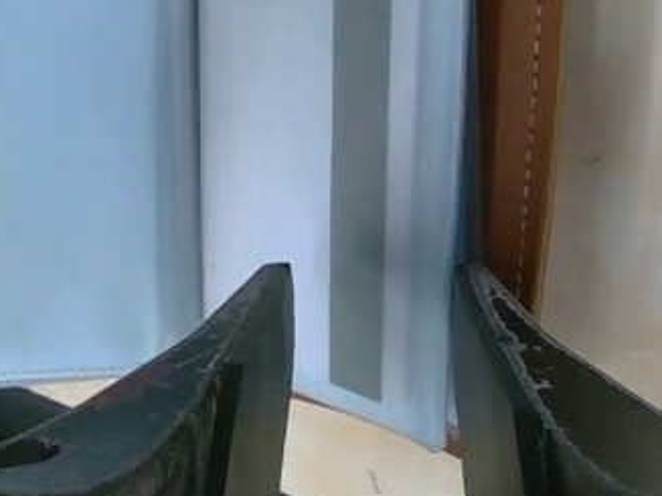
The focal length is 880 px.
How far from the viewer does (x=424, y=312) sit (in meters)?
0.150

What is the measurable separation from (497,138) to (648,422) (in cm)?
6.9

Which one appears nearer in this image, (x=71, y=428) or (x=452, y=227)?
(x=71, y=428)

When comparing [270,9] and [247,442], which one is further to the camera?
[270,9]

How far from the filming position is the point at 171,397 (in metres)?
0.091

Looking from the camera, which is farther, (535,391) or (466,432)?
(466,432)

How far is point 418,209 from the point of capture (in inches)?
5.74

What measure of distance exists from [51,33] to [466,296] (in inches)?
3.64

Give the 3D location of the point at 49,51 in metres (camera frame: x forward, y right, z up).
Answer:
(0.163, -0.052, 0.037)

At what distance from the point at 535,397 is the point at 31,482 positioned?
0.048m

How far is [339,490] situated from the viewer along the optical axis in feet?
0.656

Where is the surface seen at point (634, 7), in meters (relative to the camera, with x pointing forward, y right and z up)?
(0.147, 0.053, 0.042)

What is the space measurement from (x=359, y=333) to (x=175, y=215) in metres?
0.046

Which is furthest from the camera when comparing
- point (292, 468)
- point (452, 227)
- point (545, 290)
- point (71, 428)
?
point (292, 468)

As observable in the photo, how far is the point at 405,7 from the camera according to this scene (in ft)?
0.452

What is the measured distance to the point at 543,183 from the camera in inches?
5.57

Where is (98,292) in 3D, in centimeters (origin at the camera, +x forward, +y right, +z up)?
(17.8, -4.5, -0.8)

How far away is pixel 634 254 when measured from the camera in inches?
6.28

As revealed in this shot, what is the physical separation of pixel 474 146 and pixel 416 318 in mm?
31

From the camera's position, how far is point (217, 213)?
0.573 ft

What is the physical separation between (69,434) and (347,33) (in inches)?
3.42

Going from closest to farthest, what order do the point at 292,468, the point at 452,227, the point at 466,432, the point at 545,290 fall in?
the point at 466,432, the point at 452,227, the point at 545,290, the point at 292,468

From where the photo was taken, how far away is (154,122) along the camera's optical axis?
0.171 metres
